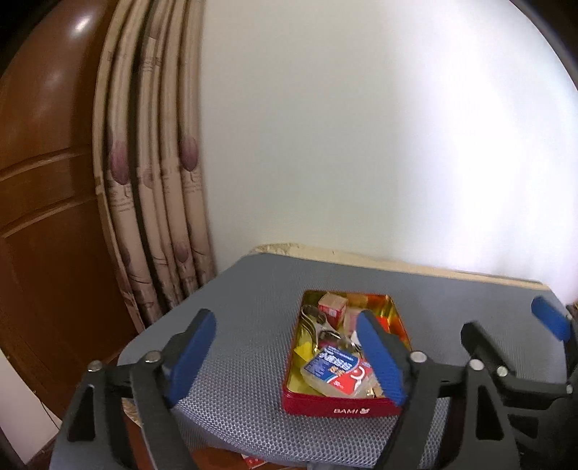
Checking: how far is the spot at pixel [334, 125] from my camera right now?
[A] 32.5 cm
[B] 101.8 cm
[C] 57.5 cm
C

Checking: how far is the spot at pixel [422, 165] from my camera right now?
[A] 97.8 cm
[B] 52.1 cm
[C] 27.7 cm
B

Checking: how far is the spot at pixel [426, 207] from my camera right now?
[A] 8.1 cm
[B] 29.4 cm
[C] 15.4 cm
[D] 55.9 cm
D

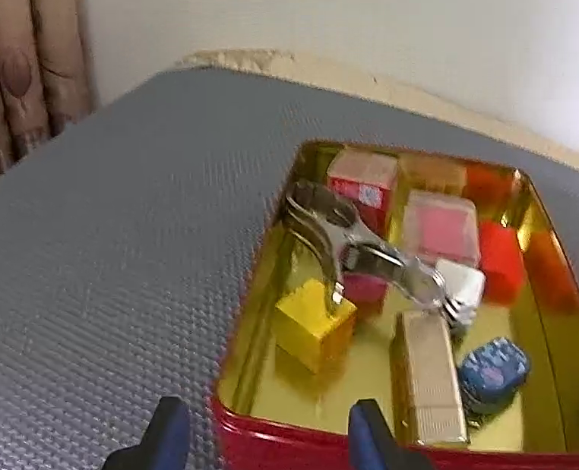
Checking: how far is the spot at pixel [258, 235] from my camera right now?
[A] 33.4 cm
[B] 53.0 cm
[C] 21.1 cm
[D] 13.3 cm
A

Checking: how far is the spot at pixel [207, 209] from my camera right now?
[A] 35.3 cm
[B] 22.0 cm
A

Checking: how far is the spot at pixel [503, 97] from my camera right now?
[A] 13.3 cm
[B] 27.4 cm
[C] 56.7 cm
C

